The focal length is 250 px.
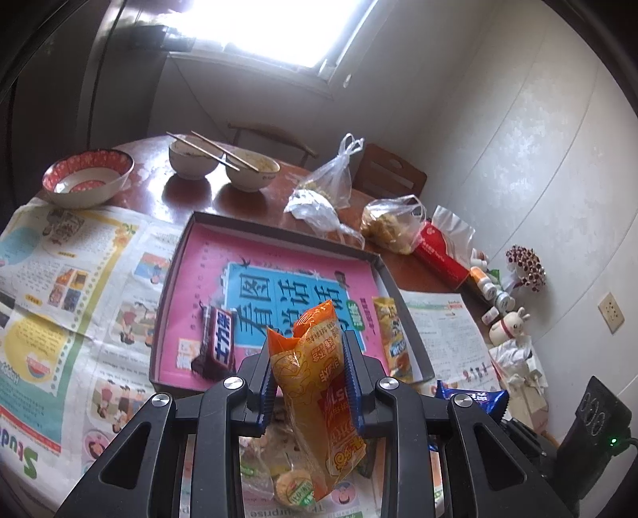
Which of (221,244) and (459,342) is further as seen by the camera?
(459,342)

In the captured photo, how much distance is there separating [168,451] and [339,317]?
27.6cm

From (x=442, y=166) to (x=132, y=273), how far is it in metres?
1.406

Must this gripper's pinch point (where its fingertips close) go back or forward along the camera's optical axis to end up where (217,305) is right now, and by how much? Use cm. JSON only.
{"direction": "forward", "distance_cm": 11.5}

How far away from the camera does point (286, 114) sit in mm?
1088

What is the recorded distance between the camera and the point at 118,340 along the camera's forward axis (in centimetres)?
17.0

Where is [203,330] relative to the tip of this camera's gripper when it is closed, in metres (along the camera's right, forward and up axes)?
(-0.097, 0.067, -0.016)

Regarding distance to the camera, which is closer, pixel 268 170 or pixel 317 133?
pixel 268 170

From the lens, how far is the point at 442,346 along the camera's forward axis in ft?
1.251

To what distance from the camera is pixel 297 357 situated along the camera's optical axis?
0.086 metres

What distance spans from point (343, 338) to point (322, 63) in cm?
141.1

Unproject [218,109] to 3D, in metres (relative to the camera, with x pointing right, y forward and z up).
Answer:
(-0.489, 0.982, 0.833)

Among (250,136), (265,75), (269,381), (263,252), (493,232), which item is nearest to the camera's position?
(269,381)

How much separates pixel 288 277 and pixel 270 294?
1.72 inches

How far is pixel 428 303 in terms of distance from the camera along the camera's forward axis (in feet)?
1.478

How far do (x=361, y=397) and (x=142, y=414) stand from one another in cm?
7.0

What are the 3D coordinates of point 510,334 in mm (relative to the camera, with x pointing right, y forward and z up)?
(464, 433, -147)

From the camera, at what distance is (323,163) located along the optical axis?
130.0 cm

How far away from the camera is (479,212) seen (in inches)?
36.01

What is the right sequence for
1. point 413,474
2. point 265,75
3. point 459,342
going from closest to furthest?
1. point 413,474
2. point 459,342
3. point 265,75

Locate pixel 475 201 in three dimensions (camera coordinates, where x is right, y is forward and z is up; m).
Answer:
(0.750, 0.932, 0.333)

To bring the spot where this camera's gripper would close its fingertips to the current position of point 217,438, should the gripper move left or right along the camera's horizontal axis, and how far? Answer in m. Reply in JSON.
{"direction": "left", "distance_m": 0.025}

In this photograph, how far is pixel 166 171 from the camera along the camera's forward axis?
0.399 meters

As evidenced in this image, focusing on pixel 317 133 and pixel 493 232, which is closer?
pixel 493 232

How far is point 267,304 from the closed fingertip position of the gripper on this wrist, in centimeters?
15.5

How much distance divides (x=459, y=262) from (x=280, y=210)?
443mm

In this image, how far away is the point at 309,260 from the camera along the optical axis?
1.202ft
